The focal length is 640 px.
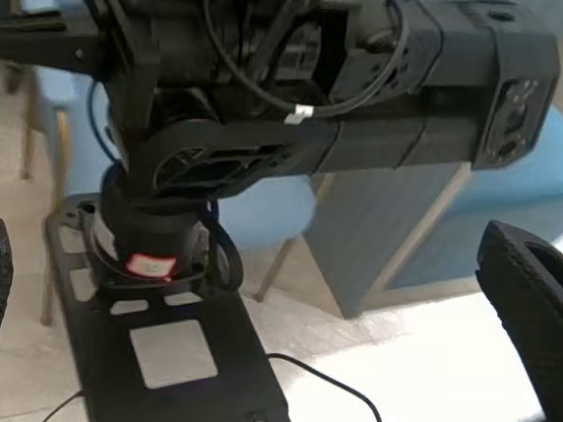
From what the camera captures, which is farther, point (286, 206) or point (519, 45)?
point (286, 206)

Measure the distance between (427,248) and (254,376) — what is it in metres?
1.061

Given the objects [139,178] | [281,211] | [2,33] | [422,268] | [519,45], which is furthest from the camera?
[422,268]

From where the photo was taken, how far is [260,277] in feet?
5.208

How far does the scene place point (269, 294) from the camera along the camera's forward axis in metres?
1.592

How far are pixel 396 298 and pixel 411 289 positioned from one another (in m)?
0.045

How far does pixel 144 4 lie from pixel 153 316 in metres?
0.251

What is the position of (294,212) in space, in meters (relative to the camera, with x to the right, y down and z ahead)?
(0.021, 0.005, 1.253)

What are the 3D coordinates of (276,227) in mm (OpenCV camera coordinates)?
(-15, 33, 1237)

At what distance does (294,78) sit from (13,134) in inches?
56.23

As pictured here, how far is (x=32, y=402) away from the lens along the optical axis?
118.5 cm

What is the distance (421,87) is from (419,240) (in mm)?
961

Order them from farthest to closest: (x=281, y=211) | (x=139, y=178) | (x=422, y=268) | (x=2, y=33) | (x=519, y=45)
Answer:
(x=422, y=268)
(x=281, y=211)
(x=519, y=45)
(x=139, y=178)
(x=2, y=33)

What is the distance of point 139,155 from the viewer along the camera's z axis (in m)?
0.404

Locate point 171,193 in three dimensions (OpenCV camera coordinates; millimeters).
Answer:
(-78, -12, 439)

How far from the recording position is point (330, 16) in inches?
15.73

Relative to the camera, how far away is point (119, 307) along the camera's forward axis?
49.6 cm

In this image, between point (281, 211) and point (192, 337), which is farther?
point (281, 211)

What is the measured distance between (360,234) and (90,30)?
1.247 m

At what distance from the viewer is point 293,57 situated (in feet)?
1.316

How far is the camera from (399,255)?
146.6 cm

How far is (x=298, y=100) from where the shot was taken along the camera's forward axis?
42.6cm

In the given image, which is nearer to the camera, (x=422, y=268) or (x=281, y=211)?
(x=281, y=211)
